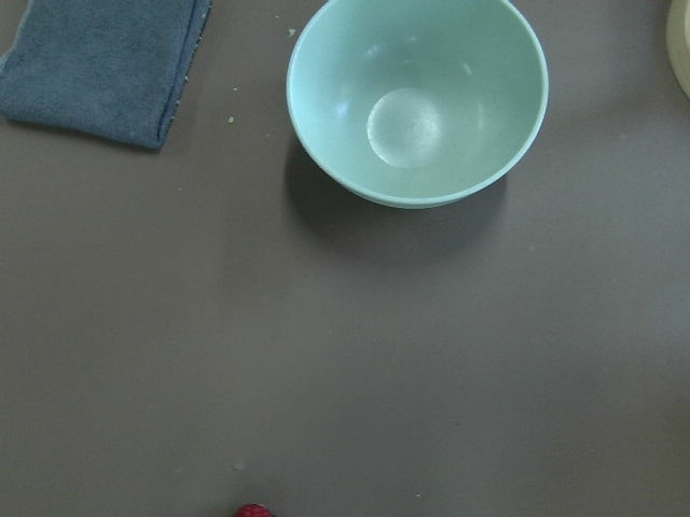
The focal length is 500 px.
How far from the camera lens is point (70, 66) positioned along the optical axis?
1.082ft

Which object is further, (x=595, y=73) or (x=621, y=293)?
(x=595, y=73)

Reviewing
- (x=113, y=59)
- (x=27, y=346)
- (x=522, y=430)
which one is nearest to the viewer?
(x=522, y=430)

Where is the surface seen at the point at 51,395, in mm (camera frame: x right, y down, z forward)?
(-176, 83, 297)

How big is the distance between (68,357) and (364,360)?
0.18 m

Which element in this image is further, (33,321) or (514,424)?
(33,321)

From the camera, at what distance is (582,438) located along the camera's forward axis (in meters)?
0.27

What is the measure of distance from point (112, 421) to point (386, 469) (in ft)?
0.53

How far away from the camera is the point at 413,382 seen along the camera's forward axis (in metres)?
0.28

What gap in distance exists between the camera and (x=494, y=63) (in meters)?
0.28

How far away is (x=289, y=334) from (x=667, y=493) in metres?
0.22

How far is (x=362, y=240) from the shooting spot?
0.30 meters

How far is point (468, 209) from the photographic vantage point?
300mm

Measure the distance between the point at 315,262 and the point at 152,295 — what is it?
0.10m

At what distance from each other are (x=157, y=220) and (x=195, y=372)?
0.10 m

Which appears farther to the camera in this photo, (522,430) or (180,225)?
(180,225)

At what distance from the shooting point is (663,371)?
0.27 m

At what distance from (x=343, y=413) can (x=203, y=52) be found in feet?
0.82

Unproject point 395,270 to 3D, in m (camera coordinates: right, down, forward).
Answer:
(0.029, 0.008, 0.296)

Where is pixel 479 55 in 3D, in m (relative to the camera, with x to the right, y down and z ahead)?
(0.077, -0.117, 0.289)

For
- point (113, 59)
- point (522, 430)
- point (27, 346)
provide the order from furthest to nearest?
1. point (113, 59)
2. point (27, 346)
3. point (522, 430)

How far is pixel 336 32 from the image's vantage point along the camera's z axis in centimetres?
28.3

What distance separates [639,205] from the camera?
0.959 ft
